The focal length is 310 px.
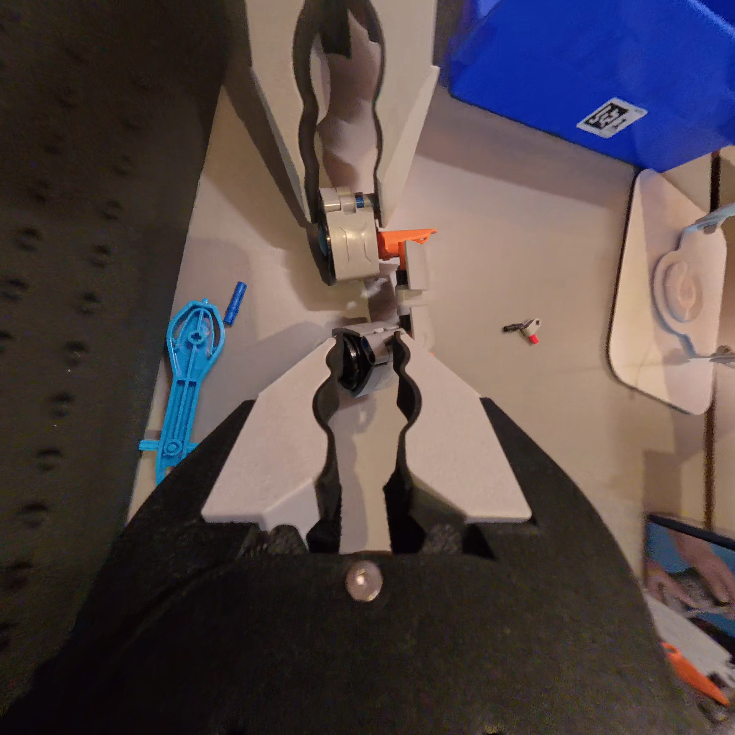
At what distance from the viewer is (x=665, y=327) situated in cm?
31.0

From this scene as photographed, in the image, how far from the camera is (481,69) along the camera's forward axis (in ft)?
0.69

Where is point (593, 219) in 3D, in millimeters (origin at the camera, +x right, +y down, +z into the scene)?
(209, -136, 285)

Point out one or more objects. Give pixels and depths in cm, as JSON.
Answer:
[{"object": "black dimpled mat", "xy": [79, 199], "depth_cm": 13.3}, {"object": "blue bin", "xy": [576, 71], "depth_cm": 20.8}, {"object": "blue pin", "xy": [236, 298], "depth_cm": 16.8}, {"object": "grey block", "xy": [352, 247], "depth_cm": 15.8}, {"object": "metal bracket", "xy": [668, 290], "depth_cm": 30.2}]

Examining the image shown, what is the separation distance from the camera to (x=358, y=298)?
0.20 meters

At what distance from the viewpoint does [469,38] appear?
187 millimetres

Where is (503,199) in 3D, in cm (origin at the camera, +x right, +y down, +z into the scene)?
(10.9, -13.5, 24.8)

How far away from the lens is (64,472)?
0.13 metres

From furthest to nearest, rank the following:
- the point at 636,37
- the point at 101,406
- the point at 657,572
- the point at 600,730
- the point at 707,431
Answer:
the point at 707,431 → the point at 657,572 → the point at 636,37 → the point at 101,406 → the point at 600,730

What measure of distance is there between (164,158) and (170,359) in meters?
0.10

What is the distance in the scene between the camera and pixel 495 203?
9.63 inches

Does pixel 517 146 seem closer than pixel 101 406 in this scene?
No

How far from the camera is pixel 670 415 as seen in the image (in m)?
0.31

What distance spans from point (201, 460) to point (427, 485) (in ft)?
0.17

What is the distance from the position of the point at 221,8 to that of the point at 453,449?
0.26 m

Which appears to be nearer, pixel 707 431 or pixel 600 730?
pixel 600 730

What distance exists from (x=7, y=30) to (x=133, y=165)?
63 mm

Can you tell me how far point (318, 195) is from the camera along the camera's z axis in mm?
164
